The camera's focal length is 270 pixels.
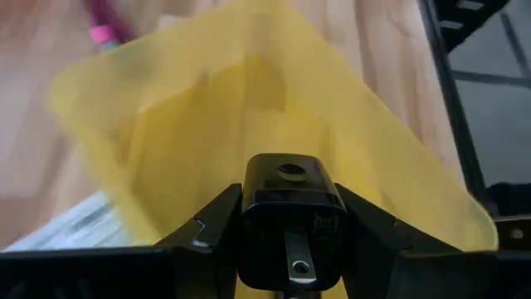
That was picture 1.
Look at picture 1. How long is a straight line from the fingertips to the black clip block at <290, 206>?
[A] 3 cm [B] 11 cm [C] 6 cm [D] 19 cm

[A] 3 cm

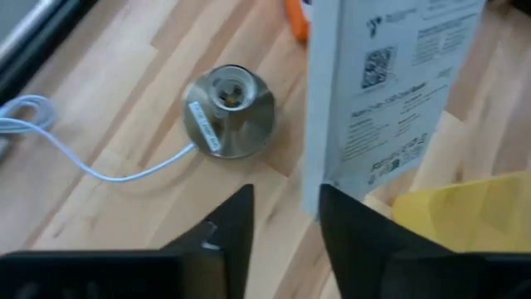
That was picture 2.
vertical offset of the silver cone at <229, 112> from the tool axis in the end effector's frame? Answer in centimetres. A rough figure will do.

up: 1 cm

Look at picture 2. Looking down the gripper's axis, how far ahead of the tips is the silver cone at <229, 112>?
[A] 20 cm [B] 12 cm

[B] 12 cm

